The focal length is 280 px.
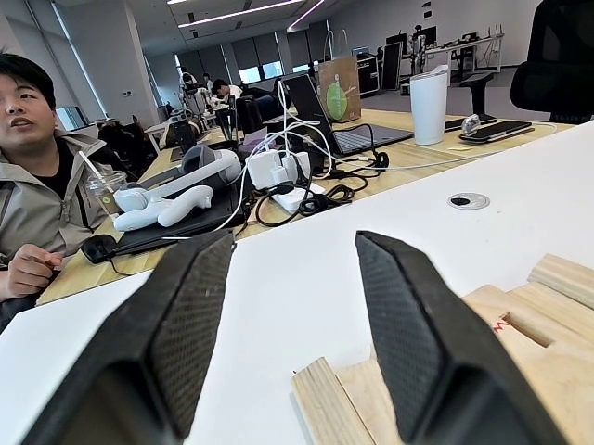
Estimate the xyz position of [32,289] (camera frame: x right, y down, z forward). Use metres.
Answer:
(-0.499, 0.116, 0.533)

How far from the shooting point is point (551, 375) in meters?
0.193

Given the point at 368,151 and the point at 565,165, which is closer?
the point at 565,165

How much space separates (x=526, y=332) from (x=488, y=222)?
215 mm

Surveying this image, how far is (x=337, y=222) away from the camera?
19.66 inches

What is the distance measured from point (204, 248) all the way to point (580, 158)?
702 mm

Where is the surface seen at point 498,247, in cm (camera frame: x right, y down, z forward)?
(25.5, 2.3, 35.3)

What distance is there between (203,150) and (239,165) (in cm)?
9.5

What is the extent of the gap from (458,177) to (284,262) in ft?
1.257

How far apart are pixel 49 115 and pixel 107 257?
0.481 metres

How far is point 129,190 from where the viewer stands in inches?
24.77

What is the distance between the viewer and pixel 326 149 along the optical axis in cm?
72.7

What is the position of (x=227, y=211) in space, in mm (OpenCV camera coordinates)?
(-146, -38, 609)

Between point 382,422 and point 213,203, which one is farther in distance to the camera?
point 213,203

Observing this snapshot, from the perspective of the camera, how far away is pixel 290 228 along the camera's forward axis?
51.9 centimetres

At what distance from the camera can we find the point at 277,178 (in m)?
0.643

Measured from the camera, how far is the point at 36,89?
2.374 ft

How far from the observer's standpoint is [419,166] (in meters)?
0.649

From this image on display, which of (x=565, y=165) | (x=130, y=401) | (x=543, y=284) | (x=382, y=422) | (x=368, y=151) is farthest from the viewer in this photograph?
(x=368, y=151)

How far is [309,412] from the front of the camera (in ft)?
0.700

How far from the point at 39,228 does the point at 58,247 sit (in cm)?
6.7

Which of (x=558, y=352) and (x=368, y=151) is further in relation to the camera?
(x=368, y=151)

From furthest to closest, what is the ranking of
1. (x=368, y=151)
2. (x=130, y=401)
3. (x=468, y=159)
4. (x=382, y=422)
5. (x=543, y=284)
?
(x=368, y=151), (x=468, y=159), (x=543, y=284), (x=382, y=422), (x=130, y=401)
